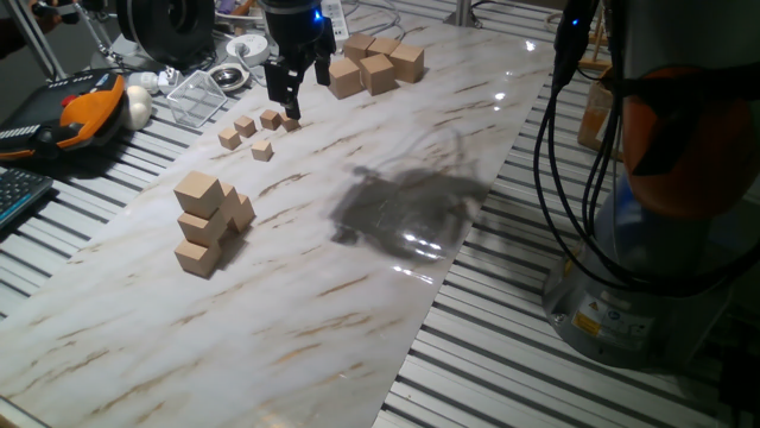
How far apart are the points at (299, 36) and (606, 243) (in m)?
0.475
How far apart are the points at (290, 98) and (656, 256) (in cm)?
51.8
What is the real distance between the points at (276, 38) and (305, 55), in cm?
4.6
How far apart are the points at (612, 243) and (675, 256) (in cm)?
7.0
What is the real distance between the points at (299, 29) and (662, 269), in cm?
54.1
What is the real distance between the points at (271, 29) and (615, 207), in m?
0.503
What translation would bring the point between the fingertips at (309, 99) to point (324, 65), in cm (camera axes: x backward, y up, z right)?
0.4, 5.0, 2.4
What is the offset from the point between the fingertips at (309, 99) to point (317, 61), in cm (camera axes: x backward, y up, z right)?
0.2, 5.8, 1.3
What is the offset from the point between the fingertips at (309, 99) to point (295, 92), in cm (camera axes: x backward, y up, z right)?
6.6, -0.4, -1.2
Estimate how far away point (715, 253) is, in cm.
66.1
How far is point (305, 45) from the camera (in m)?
0.765
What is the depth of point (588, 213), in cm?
72.3
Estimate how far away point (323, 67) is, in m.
0.839
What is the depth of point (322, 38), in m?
0.822
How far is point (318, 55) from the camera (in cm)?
79.7
